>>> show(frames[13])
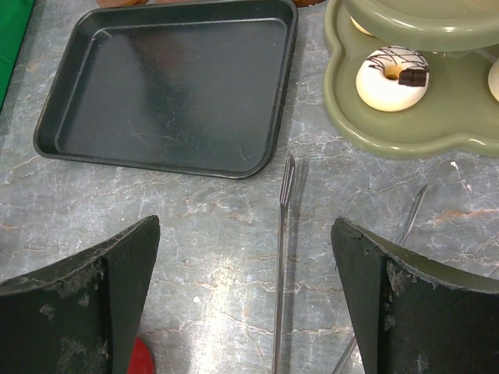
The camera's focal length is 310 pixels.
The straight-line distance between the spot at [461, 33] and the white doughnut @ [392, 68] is 0.133 m.
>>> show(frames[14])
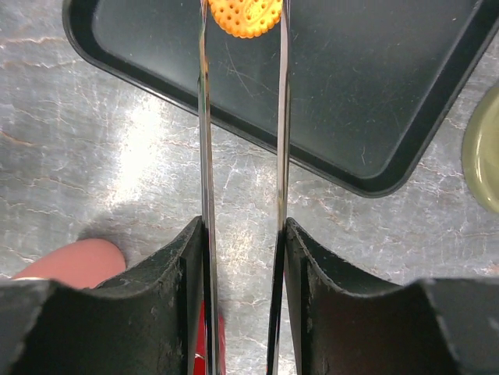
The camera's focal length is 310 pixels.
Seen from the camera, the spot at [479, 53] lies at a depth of 0.273 m.
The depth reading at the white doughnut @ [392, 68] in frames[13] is 0.305 m.
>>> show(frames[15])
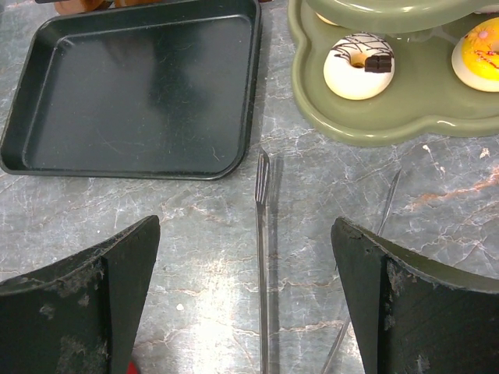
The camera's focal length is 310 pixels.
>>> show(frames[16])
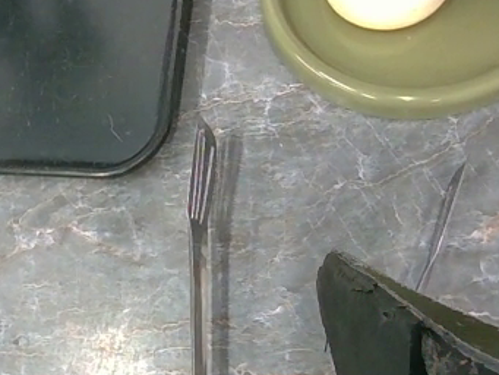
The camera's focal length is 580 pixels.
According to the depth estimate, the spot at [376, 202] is 0.308 m from the camera.
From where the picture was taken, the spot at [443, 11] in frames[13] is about 0.185 m away.
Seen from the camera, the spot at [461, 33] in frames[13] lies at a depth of 0.177 m.
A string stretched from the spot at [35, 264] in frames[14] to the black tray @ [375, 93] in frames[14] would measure 0.339 m.
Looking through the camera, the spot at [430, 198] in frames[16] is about 0.306 m away.
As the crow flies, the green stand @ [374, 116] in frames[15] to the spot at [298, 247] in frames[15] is 0.152 m.
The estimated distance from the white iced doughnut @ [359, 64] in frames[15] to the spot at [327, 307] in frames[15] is 0.236 m.
